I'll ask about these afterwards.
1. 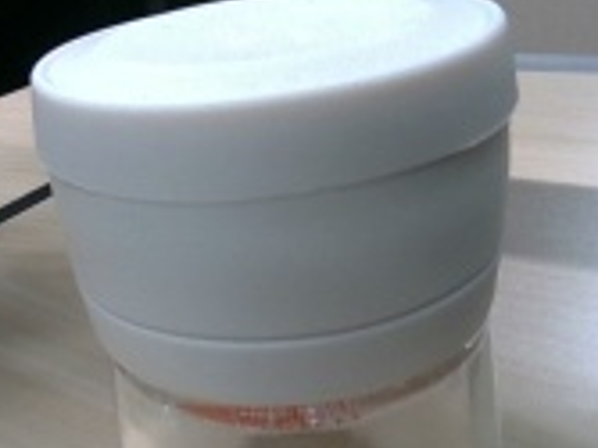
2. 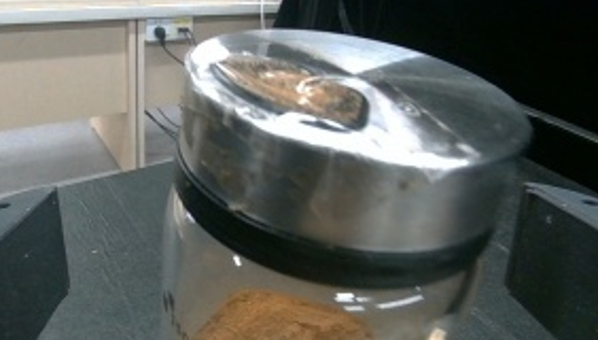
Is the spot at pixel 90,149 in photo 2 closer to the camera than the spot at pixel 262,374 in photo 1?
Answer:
No.
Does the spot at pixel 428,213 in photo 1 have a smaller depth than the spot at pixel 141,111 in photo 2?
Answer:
Yes.
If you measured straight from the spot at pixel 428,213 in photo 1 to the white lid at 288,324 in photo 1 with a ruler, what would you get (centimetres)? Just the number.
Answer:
1.9
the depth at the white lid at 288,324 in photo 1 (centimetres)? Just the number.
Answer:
8.6
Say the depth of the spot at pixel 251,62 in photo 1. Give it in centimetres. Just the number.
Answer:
8.5
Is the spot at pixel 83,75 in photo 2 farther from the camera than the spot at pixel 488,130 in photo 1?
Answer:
Yes.
